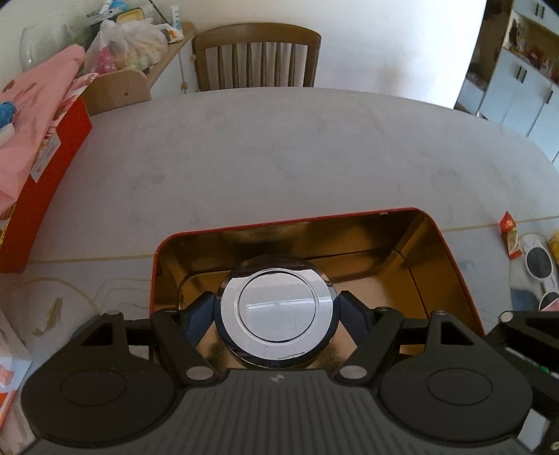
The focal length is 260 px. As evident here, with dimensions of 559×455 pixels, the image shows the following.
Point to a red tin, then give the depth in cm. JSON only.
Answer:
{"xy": [161, 251], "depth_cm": 14.0}

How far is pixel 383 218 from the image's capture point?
0.542 feet

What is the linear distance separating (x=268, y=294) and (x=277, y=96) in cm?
34.4

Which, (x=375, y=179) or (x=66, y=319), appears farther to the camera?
(x=375, y=179)

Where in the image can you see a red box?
[45,175]

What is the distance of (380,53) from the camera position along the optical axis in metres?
0.855

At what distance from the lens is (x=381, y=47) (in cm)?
83.1

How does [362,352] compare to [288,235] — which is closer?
[362,352]

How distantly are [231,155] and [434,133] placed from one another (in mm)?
321

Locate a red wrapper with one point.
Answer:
(508, 235)

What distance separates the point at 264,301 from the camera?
0.441 feet

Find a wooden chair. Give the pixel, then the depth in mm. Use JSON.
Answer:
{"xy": [255, 56], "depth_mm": 811}

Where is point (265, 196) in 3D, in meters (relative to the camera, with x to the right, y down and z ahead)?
(-0.011, -0.036, 0.251)

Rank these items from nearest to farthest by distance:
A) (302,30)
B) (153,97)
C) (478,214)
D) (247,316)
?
(247,316), (478,214), (153,97), (302,30)

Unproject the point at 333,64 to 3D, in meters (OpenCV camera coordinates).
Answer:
(0.238, -0.700, 0.904)

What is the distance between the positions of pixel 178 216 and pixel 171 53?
53.4cm

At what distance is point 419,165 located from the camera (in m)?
0.292

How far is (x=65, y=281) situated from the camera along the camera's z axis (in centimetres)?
18.7

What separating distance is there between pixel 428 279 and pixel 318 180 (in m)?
0.150

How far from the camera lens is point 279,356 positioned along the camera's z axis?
114 mm

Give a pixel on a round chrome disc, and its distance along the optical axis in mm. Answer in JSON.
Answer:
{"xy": [278, 310], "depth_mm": 131}

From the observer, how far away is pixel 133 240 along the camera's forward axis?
0.712 feet
